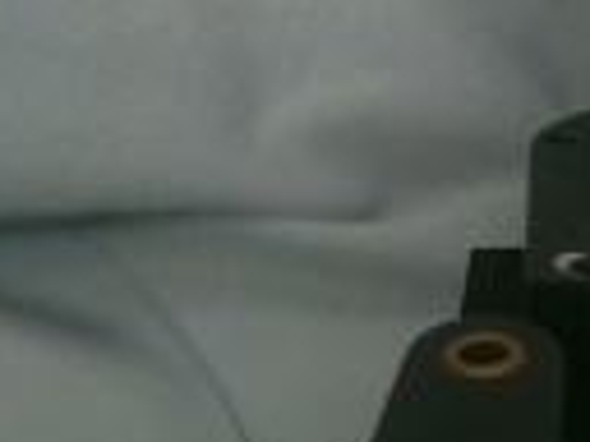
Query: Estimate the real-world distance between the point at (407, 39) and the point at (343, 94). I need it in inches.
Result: 0.5 in
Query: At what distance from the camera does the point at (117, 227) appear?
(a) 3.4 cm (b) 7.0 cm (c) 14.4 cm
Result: c
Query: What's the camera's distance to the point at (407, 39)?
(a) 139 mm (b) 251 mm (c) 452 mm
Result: a
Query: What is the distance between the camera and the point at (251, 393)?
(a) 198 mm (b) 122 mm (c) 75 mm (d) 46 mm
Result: b
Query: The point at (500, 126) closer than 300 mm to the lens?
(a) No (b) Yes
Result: b
